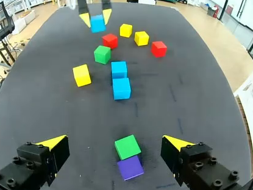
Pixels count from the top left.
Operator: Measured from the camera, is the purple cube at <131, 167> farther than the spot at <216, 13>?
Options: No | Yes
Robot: No
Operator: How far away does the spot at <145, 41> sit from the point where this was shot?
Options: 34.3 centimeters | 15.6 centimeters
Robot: 34.3 centimeters
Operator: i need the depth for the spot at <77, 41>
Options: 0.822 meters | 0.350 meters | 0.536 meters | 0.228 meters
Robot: 0.350 meters
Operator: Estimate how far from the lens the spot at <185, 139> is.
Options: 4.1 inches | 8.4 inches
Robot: 8.4 inches
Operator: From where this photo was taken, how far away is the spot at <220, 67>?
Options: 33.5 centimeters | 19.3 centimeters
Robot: 33.5 centimeters
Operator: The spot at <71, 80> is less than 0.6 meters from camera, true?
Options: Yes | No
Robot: Yes
